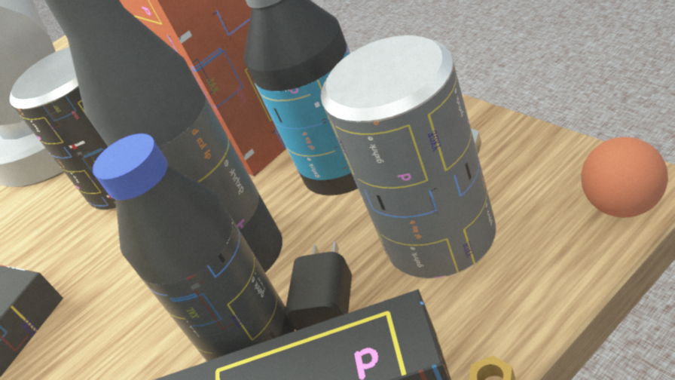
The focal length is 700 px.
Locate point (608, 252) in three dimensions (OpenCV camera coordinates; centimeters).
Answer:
(14.2, 3.3, 36.6)

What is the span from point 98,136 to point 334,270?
0.725 feet

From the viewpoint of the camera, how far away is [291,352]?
33.8 centimetres

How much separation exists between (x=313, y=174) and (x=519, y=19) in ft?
5.822

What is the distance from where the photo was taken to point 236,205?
408mm

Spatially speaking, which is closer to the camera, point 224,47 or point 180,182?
point 180,182

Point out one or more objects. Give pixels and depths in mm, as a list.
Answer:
- ball [624,177]: 351 mm
- can [412,154]: 327 mm
- charger [318,288]: 376 mm
- bottle [189,251]: 321 mm

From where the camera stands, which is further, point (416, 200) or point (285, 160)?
point (285, 160)

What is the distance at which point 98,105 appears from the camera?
352mm

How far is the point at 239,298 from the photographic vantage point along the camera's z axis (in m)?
0.350

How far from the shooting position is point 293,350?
13.32 inches

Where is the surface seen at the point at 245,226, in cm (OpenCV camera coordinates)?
(-5.5, 2.2, 41.7)

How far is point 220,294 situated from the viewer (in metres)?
0.341

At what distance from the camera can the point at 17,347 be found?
459mm

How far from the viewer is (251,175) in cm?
51.8

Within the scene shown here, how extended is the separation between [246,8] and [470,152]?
20.1 cm

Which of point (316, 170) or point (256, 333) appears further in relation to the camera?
point (316, 170)

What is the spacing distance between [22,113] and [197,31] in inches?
5.68
